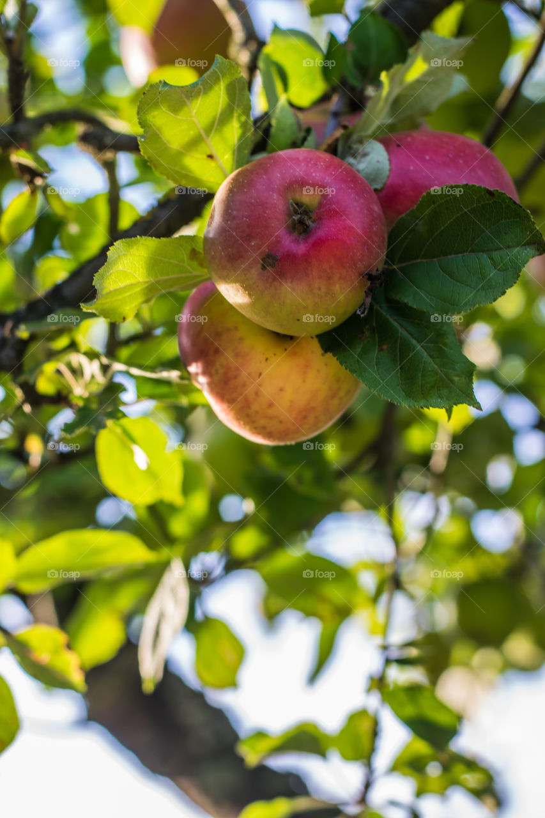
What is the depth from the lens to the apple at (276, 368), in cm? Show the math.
Edges: (179, 317), (347, 409)
Physical size across the line of sight: about 7.6 cm
Size in the image = sqrt((347 - 179)^2 + (409 - 317)^2) = 192 px
Focal length: about 2010 px
Distance = focal length * physical size / size in the image = 2010 * 7.6 / 192 = 79.6 cm
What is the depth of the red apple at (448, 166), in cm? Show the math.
Edges: (377, 196), (506, 169)
Physical size across the line of sight: about 5.2 cm
Size in the image = sqrt((506 - 377)^2 + (196 - 169)^2) = 132 px
Distance = focal length * physical size / size in the image = 2010 * 5.2 / 132 = 79.2 cm
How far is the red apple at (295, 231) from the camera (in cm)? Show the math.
Edges: (297, 149), (297, 337)
Physical size across the line of sight: about 7.0 cm
Size in the image = 337 - 149 = 188 px
Distance = focal length * physical size / size in the image = 2010 * 7.0 / 188 = 74.8 cm
